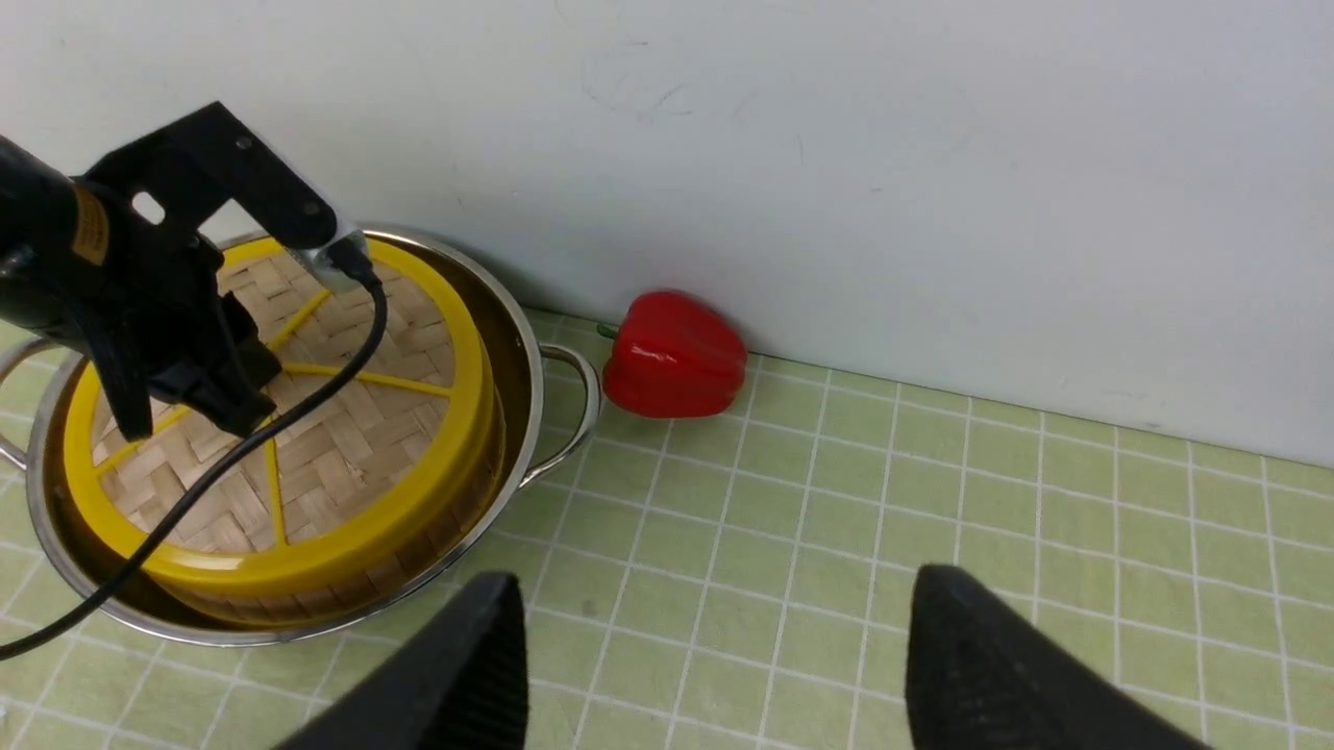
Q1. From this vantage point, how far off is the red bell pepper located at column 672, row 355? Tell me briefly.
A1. That's 579 mm.

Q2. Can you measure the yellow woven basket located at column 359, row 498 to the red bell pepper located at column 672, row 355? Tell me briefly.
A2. It's about 199 mm.

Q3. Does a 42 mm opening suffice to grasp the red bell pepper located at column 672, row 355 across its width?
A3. No.

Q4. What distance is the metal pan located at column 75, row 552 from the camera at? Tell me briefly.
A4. 490 mm.

